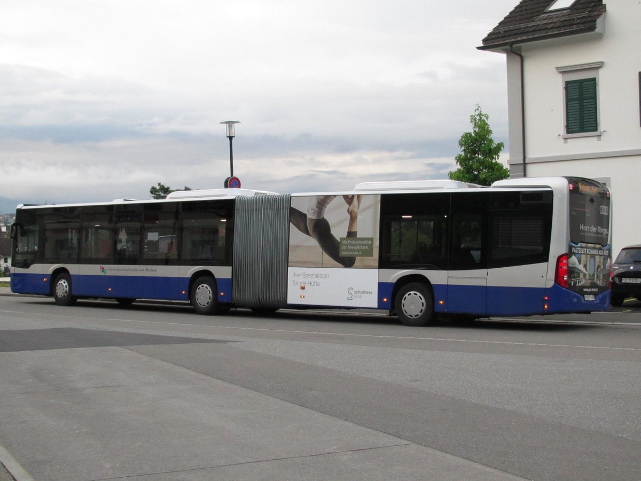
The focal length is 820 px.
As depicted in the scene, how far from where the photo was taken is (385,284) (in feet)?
57.1

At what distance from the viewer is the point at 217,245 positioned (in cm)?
2033

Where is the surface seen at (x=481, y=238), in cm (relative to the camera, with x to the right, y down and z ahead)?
(318, -4, 1617)

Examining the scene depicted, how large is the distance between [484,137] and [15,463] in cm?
3980

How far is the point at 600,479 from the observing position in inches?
207

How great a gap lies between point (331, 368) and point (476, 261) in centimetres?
655

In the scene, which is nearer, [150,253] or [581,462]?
[581,462]

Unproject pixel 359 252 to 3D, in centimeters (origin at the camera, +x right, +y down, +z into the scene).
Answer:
(86, 26, 1786)

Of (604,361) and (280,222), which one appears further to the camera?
(280,222)

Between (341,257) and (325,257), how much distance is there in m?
0.49

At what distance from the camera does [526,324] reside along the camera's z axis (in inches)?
699

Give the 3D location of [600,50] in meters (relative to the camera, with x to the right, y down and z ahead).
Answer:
(8.49, -5.76, 24.81)

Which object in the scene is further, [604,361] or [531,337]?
[531,337]

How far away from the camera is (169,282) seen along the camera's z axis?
21.1 meters

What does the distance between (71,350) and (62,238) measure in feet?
40.2

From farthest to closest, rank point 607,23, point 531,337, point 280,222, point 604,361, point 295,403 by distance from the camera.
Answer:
1. point 607,23
2. point 280,222
3. point 531,337
4. point 604,361
5. point 295,403

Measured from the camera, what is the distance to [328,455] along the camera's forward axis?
590 centimetres

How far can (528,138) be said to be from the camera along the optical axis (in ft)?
85.7

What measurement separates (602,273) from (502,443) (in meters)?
10.8

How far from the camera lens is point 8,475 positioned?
5508mm

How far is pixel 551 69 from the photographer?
25.7 m

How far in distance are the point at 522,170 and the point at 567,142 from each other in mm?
1640

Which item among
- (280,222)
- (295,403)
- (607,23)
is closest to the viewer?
(295,403)
